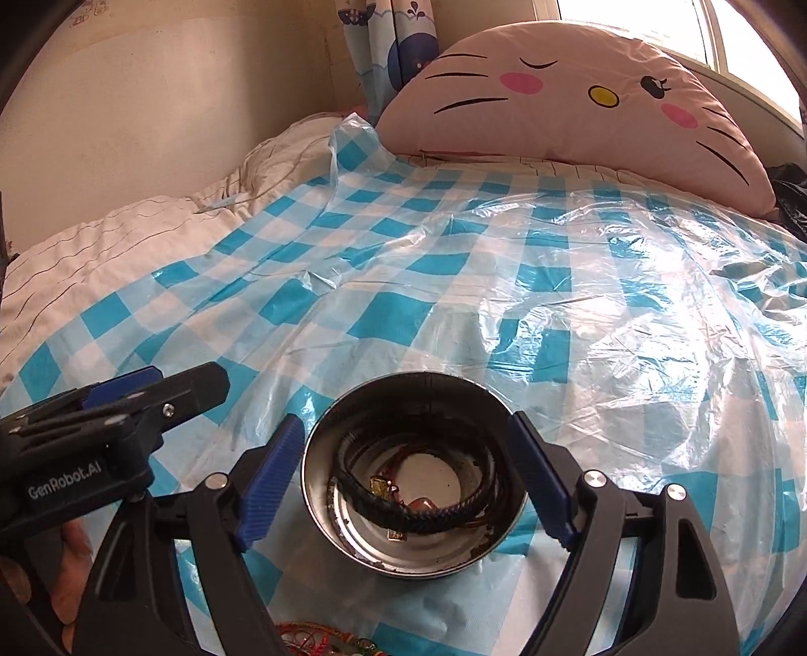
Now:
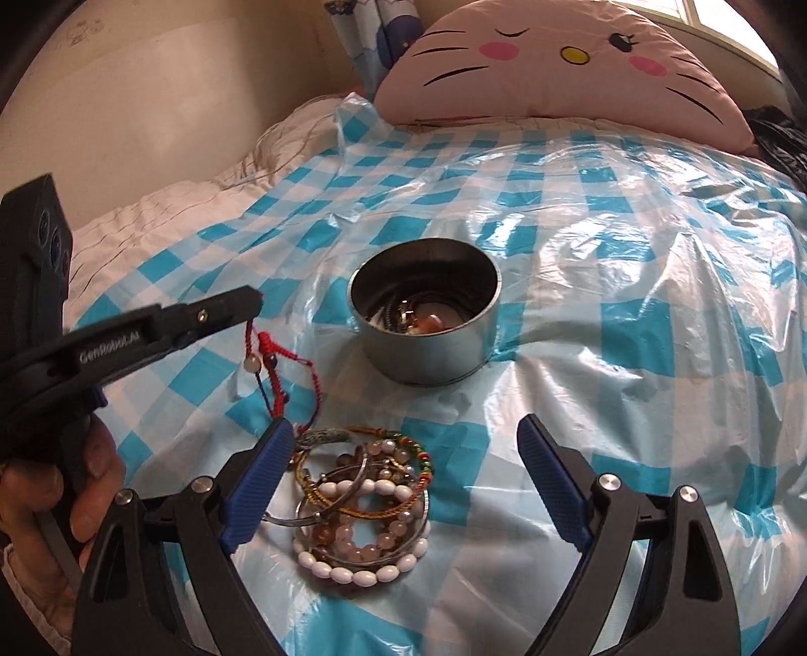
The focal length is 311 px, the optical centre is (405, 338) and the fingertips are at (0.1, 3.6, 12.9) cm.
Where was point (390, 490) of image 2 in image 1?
out of view
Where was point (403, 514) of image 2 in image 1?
out of view
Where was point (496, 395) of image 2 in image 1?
[497, 608]
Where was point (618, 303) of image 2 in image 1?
[664, 475]
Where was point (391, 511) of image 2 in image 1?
out of view
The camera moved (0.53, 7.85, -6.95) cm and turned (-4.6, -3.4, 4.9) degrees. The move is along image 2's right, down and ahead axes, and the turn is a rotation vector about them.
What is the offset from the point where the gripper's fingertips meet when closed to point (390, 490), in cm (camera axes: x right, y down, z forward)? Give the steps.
In image 1: out of view, so can't triangulate
Estimated depth ≈ 13.6 cm
Right of the camera ≈ -0.7 cm
Down from the camera ≈ 7.3 cm
From the fingertips = (right, down, depth) − fingertips = (-0.7, 7.3, 13.6) − (0.1, 3.6, 12.9) = (-0.8, 3.7, 0.7) cm
Would closing now pinch that exact spot? no
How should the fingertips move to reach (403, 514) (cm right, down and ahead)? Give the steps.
In image 1: out of view, so can't triangulate
Estimated depth ≈ 12.6 cm
Right of the camera ≈ -0.1 cm
Down from the camera ≈ 8.1 cm
From the fingertips = (right, down, depth) − fingertips = (-0.1, 8.1, 12.6) − (0.1, 3.6, 12.9) = (-0.2, 4.5, -0.3) cm
Would closing now pinch that exact spot? no
